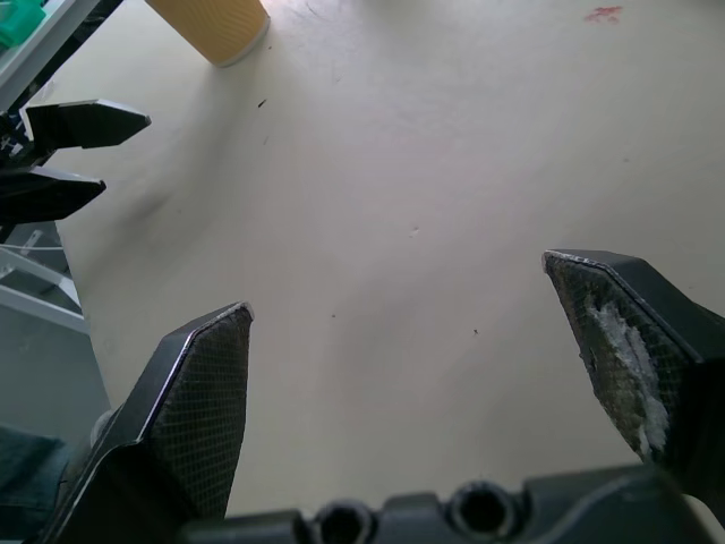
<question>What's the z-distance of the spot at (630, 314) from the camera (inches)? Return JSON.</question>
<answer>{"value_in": 2.7}</answer>
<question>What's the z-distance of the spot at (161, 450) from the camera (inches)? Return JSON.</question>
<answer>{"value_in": 2.4}</answer>
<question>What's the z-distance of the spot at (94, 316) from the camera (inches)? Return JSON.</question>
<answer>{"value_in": 9.7}</answer>
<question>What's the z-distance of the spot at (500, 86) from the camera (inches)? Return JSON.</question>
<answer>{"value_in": 7.4}</answer>
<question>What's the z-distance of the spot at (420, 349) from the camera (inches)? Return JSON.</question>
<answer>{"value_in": 5.7}</answer>
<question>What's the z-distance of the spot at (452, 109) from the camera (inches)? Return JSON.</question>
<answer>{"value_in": 7.7}</answer>
